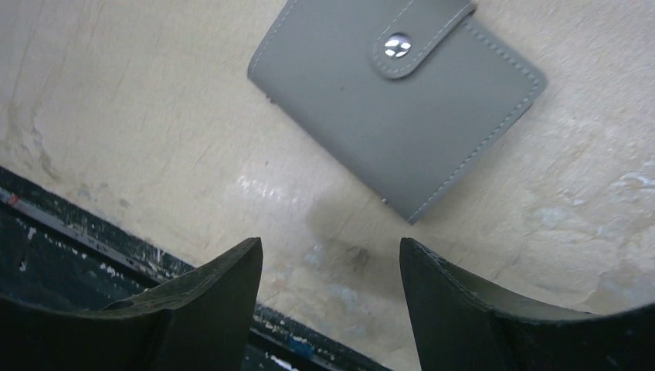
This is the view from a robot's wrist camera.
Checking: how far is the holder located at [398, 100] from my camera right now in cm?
Approximately 13.6 cm
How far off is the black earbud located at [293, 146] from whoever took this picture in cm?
No black earbud in view, so I can't say.
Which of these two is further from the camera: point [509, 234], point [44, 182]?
Point [44, 182]
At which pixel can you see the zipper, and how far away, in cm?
I can't spot any zipper.
